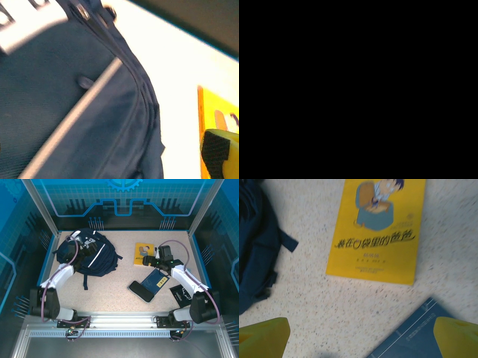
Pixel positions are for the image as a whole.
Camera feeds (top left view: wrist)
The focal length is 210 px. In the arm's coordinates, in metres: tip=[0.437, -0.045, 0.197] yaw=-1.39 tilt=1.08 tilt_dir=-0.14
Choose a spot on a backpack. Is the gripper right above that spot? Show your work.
Backpack: pixel (58, 110)
Where the gripper would land: (25, 159)
Offset right in the image ≈ 0.025 m
Offset up in the image ≈ 0.050 m
Image right, in the arm's axes = (cos(yaw), sin(yaw)) = (cos(-1.39), sin(-1.39)) = (0.180, -0.984)
Image up, in the arm's axes = (-sin(yaw), cos(yaw)) = (0.984, 0.180)
Move = offset right · image right + offset up · image up = 0.025 · (0.180, -0.984) + 0.050 · (0.984, 0.180) = (0.054, -0.016) m
New position = tip + move = (0.437, -0.045) + (0.054, -0.016) = (0.491, -0.061) m
Distance to move = √(0.054² + (-0.016)²) = 0.056 m
Lined up (within 0.02 m)? 0.056 ≥ 0.02, so no
